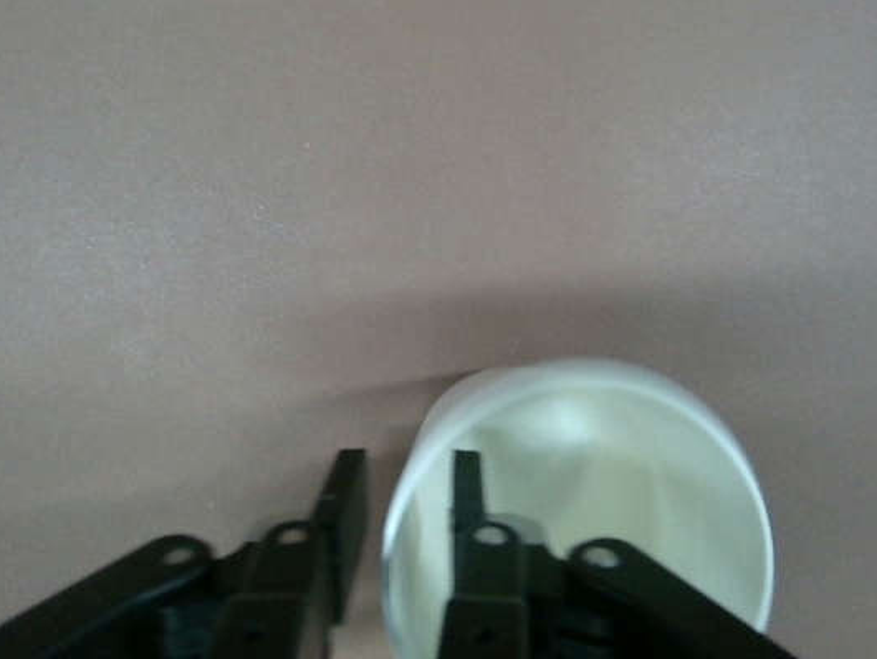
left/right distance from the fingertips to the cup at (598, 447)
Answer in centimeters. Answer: 5.5 right
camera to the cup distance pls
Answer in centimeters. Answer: 18.8
